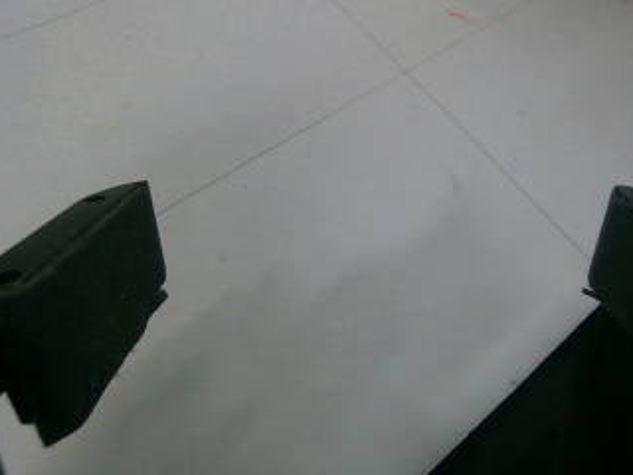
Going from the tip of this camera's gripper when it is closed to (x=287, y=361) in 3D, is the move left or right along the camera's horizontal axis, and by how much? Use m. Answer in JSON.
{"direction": "left", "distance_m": 0.021}

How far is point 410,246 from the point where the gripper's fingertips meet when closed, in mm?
36

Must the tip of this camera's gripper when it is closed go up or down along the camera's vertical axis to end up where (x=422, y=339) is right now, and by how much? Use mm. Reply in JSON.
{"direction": "down", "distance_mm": 35}

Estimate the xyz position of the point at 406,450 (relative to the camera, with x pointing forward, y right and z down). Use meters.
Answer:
(0.115, 0.025, 0.058)

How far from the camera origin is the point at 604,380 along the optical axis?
12.1 cm

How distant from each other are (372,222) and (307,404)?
5.9 centimetres

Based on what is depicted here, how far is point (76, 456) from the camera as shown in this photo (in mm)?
112

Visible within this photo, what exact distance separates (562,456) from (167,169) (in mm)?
147

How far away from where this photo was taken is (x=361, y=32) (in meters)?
0.173

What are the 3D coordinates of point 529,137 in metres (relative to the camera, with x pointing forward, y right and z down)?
(0.157, 0.081, -0.038)

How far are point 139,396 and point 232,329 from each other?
0.029 meters

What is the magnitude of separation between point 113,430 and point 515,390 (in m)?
0.111

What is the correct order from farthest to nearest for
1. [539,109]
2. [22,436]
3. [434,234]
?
1. [539,109]
2. [434,234]
3. [22,436]

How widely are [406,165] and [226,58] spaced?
0.260ft

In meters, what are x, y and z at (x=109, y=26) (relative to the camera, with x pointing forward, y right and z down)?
(0.168, -0.078, -0.080)

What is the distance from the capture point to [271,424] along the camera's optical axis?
4.58 inches

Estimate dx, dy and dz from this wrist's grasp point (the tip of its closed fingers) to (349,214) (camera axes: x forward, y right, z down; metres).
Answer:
(0.035, -0.002, -0.003)

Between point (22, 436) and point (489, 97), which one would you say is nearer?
point (22, 436)

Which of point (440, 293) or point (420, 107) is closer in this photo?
point (440, 293)

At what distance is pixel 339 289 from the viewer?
5.18 inches

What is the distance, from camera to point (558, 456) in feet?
0.371

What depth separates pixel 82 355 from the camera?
0.218ft

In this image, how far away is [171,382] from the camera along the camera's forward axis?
120 mm

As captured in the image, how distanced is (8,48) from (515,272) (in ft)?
0.636

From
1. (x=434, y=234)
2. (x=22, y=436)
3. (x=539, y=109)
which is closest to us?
(x=22, y=436)

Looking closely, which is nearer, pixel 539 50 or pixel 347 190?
pixel 347 190

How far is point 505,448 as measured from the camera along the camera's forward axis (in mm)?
114
